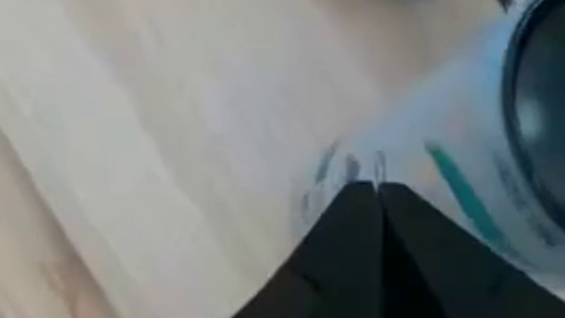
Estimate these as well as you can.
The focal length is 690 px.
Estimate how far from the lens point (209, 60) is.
Roughly 257 millimeters from the viewpoint.
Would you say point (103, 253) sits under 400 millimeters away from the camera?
yes
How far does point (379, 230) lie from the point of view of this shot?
Somewhere near 88 millimeters.
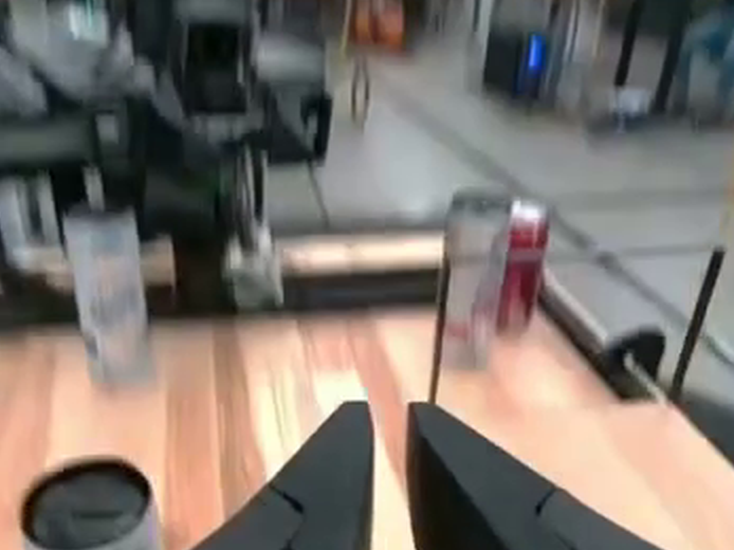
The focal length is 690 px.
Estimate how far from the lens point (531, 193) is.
Roughly 3447 millimeters from the viewpoint.
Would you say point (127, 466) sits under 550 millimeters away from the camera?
yes
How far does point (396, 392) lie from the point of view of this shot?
Somewhere near 620 millimeters.
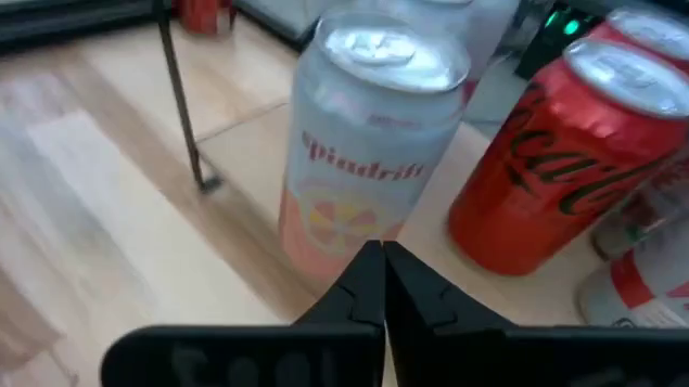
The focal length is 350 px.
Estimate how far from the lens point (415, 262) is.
Roughly 87 millimeters from the viewpoint.
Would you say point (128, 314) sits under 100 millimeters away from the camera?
no
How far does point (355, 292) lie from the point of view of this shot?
Somewhere near 71 millimeters.
